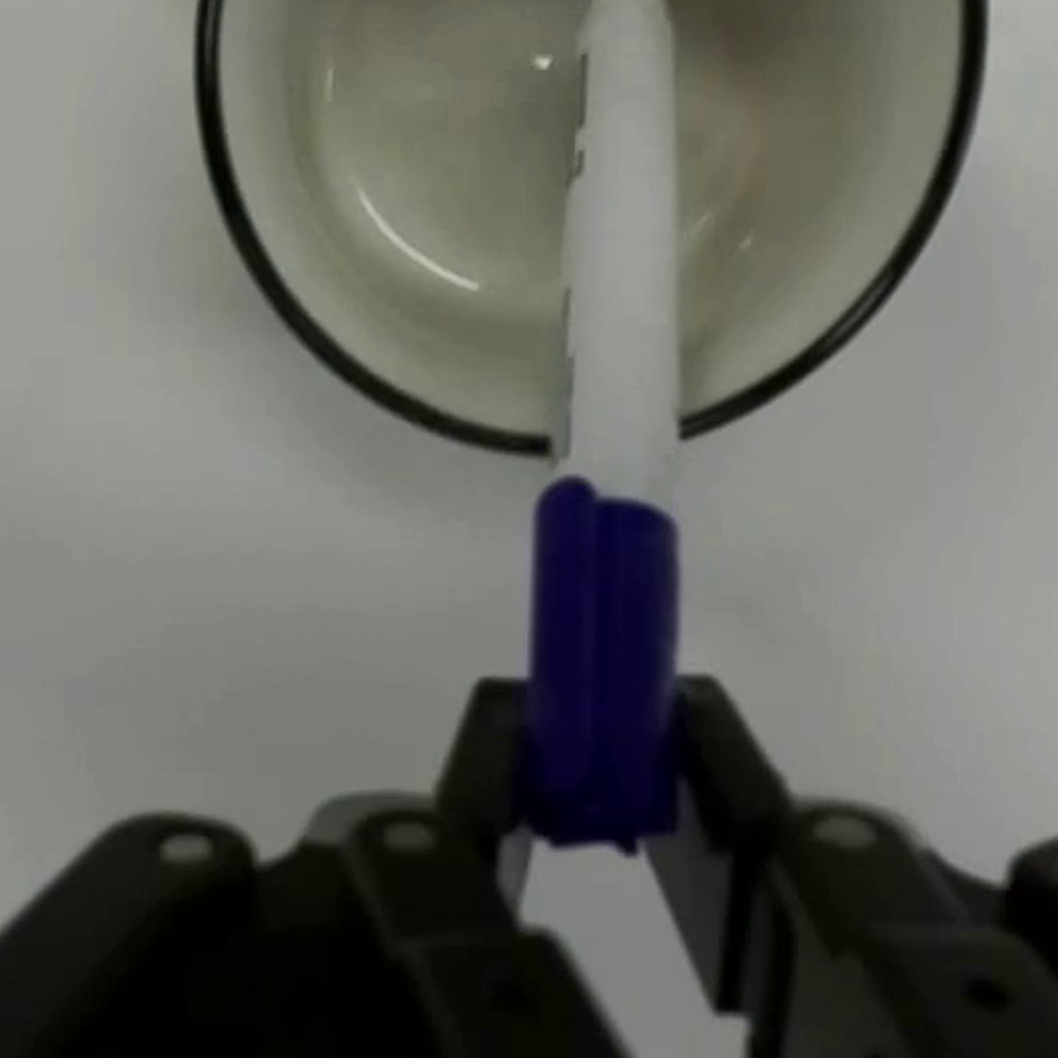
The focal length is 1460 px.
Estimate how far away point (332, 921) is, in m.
0.116
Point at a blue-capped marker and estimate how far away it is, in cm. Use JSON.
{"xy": [599, 763], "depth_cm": 15.1}
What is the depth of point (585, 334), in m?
0.180
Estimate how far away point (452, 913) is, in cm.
11.5
